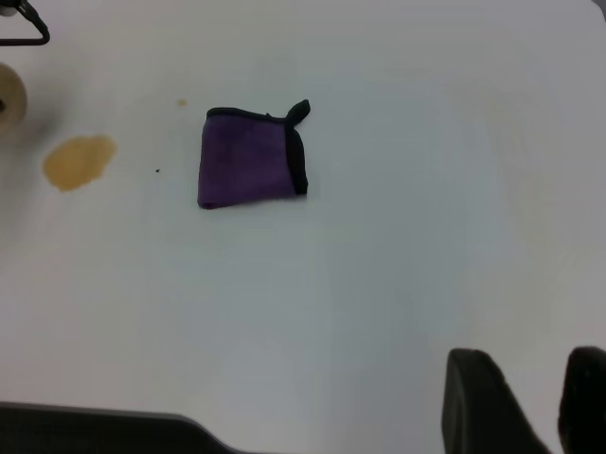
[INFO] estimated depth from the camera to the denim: no denim visible
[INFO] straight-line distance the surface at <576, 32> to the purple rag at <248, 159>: 433 mm
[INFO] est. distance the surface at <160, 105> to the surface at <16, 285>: 239 mm
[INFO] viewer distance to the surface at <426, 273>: 523 mm
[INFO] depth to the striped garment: no striped garment in this image
